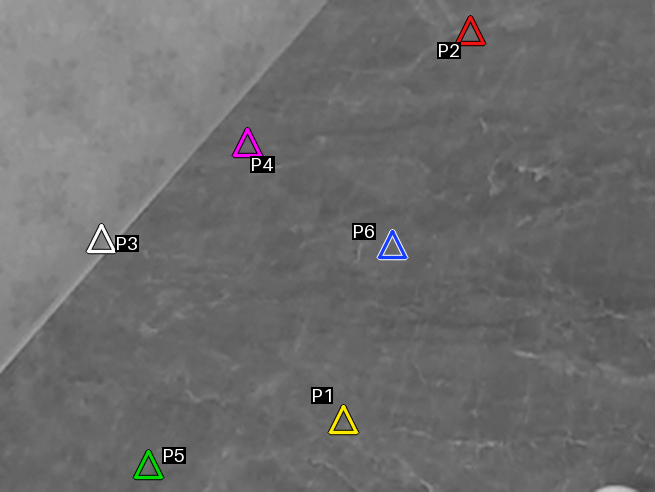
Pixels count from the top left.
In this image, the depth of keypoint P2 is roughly 626 millimetres.
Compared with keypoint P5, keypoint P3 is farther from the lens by 259 millimetres.
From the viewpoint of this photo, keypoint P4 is 682 millimetres away.
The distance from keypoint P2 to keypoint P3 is 361 millimetres.
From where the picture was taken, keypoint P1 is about 466 millimetres away.
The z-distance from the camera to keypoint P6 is 531 millimetres.
